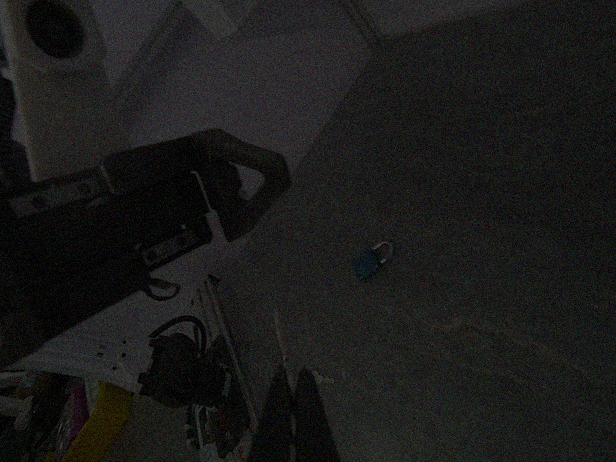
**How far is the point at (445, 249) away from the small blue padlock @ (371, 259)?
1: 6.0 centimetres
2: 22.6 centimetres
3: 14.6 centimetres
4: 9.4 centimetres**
4

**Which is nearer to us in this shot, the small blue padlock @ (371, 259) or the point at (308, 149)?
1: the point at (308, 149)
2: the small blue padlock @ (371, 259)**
2

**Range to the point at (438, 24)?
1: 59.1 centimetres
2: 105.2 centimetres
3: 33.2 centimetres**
1

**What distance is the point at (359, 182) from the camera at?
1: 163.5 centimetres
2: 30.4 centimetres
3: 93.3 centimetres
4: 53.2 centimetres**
4

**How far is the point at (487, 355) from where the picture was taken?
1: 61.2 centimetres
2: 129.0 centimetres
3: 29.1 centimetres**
3

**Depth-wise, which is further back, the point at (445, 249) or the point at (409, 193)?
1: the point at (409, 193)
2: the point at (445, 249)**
1

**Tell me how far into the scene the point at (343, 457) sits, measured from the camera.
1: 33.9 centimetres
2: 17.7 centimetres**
1

